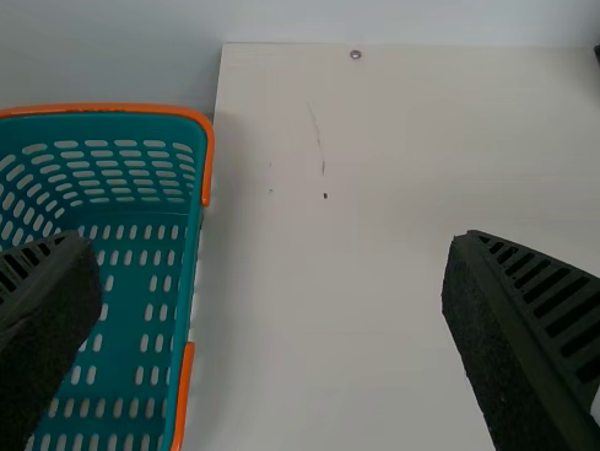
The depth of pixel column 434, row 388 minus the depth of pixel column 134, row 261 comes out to -0.214m.
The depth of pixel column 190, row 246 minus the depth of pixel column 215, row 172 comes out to -0.098m.
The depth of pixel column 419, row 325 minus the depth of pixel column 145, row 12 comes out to -0.116m.
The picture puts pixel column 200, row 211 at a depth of 0.444m.
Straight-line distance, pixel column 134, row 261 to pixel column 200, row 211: 0.245m.
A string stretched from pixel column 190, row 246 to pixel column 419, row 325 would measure 0.224m.
